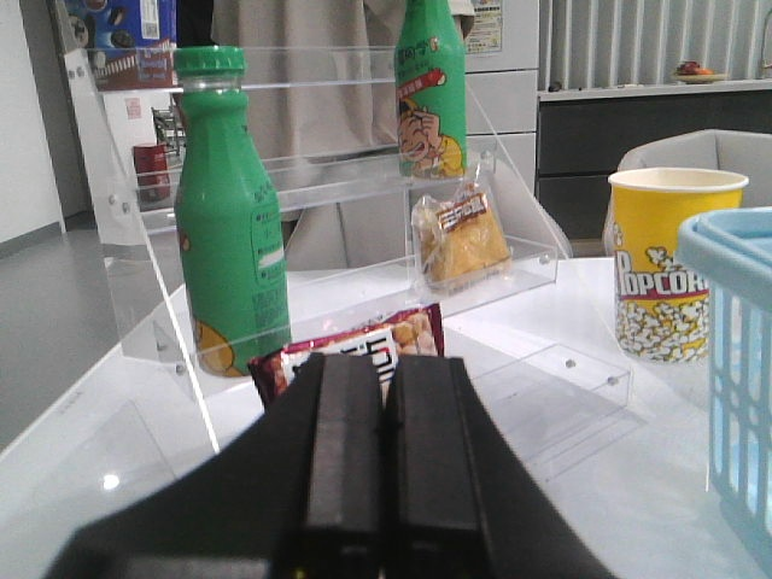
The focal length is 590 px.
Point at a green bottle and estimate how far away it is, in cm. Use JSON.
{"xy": [230, 218], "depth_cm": 35.9}
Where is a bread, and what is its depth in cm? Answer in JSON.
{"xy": [457, 235], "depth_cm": 49.5}
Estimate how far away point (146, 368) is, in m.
0.64
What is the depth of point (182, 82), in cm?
35.7
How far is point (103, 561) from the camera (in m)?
0.06
